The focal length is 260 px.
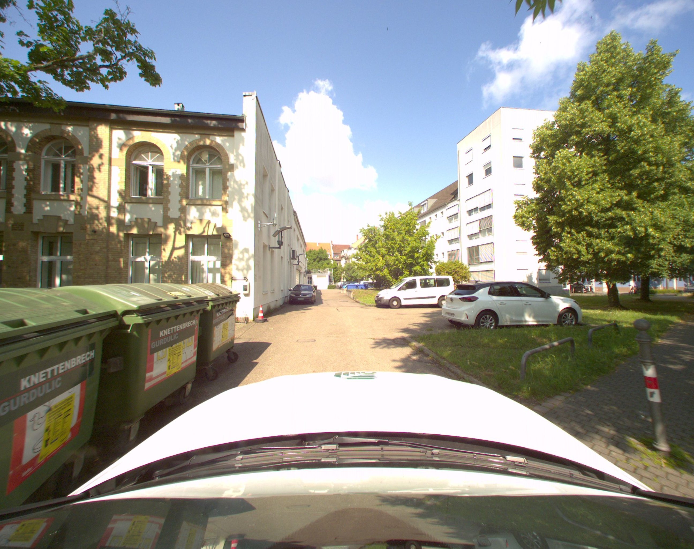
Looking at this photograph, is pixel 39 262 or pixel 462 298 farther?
pixel 39 262

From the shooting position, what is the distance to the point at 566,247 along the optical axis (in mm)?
12447

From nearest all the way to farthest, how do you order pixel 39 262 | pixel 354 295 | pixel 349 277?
1. pixel 39 262
2. pixel 354 295
3. pixel 349 277

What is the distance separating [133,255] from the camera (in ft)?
33.2

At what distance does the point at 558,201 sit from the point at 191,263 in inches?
678

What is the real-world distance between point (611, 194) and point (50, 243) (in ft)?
77.2

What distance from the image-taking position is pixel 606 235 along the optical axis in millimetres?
11991

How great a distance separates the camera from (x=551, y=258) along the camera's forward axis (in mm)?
13950

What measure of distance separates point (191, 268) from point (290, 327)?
522 cm

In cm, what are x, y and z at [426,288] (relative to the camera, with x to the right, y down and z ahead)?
(460, 93, 1596)

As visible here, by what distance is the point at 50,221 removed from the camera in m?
9.78

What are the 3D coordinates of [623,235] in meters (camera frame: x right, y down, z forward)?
(11.86, -1.62, 11.32)

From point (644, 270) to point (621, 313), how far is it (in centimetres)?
455

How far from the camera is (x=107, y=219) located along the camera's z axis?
32.7ft

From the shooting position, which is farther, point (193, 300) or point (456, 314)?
point (456, 314)

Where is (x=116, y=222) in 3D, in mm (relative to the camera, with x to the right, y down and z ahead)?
(-9041, -1923, 9986)

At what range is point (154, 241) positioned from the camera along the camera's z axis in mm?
10257

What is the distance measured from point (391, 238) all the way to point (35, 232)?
21062 mm

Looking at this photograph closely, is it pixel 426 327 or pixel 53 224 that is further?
pixel 53 224

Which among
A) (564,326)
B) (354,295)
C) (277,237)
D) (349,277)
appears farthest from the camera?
(349,277)

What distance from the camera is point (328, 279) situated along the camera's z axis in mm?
66987

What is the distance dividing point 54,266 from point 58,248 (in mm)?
667

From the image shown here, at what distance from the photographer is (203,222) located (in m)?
10.5
